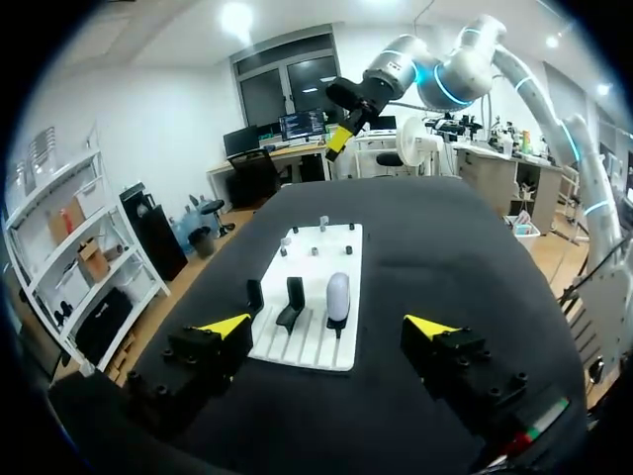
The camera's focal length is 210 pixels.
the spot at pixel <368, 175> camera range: 253 centimeters.
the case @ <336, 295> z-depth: 21 centimeters.
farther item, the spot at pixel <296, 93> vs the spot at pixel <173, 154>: The spot at pixel <296, 93>.
